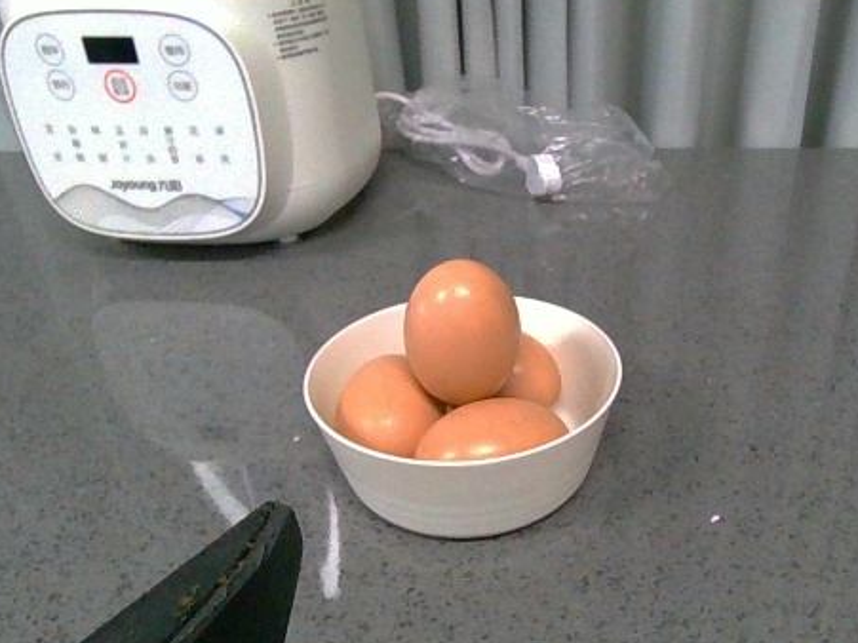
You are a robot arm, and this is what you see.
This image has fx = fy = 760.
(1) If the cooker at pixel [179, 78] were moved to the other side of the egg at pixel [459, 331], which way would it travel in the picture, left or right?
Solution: Right
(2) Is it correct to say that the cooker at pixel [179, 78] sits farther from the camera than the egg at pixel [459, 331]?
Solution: Yes
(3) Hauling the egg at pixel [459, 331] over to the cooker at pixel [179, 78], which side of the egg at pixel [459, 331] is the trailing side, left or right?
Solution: Right
